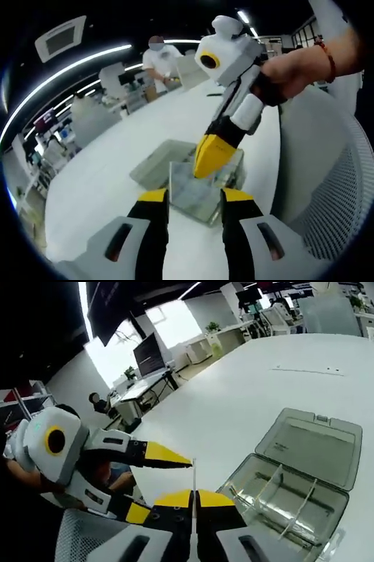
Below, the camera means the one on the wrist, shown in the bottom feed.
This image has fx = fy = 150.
<question>Does the open fixture at pixel (291,503) fall at a range of less than 300 millimetres from the camera?</question>
<answer>yes</answer>
<question>depth from camera for the desk at pixel (234,384)
(Unit: millimeters)</question>
<answer>520 millimetres</answer>
<question>What's the distance from my viewpoint to the point at (283,512)? (Unit: millimeters)</question>
<answer>144 millimetres</answer>
<question>Guess how far the point at (104,444) is from the lens. (Unit: millimeters)</question>
<answer>149 millimetres</answer>
<question>The point at (159,464) vs the point at (242,336), which is nearer the lens?</question>
<answer>the point at (159,464)</answer>
